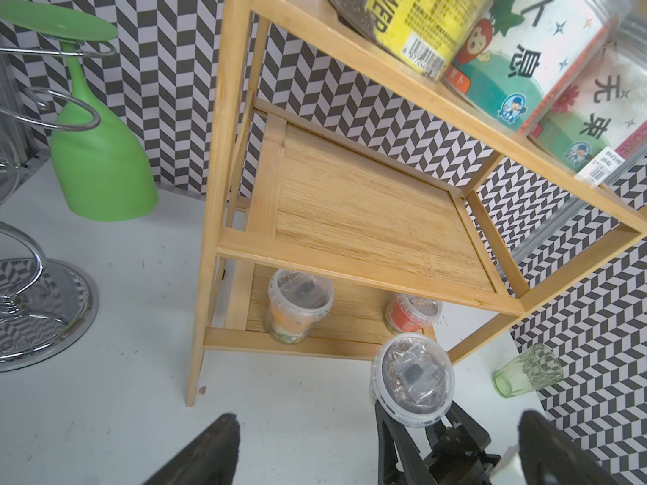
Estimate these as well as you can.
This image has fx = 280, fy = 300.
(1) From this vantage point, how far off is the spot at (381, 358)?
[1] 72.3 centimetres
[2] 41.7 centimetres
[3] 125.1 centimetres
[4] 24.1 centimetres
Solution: 4
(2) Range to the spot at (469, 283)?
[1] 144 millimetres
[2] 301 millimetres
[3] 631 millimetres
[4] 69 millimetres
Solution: 2
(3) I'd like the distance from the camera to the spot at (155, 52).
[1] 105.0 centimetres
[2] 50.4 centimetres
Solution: 2
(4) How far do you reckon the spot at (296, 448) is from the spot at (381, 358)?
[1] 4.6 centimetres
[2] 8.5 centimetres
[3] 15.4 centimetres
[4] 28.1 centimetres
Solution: 4
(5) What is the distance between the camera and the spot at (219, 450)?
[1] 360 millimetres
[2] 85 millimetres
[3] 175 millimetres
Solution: 2
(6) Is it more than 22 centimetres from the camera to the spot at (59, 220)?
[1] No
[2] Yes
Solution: 2
